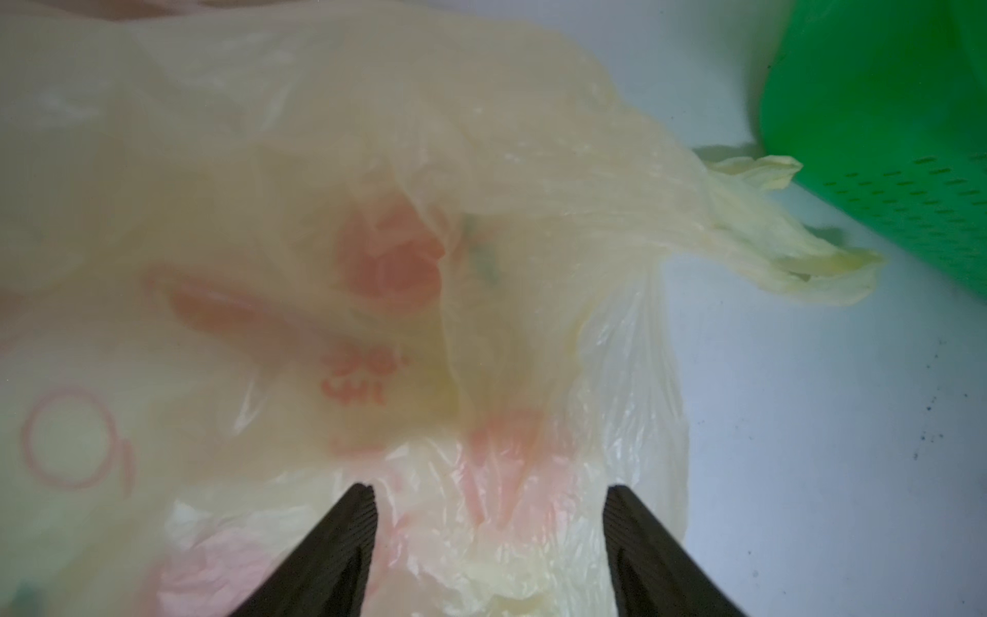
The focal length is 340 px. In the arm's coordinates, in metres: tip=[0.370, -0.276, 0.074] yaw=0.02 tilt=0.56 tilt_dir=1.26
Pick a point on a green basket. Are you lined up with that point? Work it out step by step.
Green basket: pixel (875, 91)
Spot straight below the gripper: (469, 444)
Error right in the image ≈ 0.136 m
Error up in the image ≈ 0.122 m
Image right, in the arm's axes = (cos(yaw), sin(yaw)) = (cos(0.02), sin(0.02)) = (1.000, 0.020)
Image up, in the arm's axes = (-sin(yaw), cos(yaw)) = (-0.020, 1.000)
Move = error right · image right + error up · image up = 0.136 · (1.000, 0.020) + 0.122 · (-0.020, 1.000) = (0.134, 0.125) m
Target = tip + move = (0.370, -0.276) + (0.134, 0.125) = (0.504, -0.151) m
Length of the move = √(0.134² + 0.125²) = 0.183 m
Lined up (within 0.02 m)? 0.183 ≥ 0.02, so no
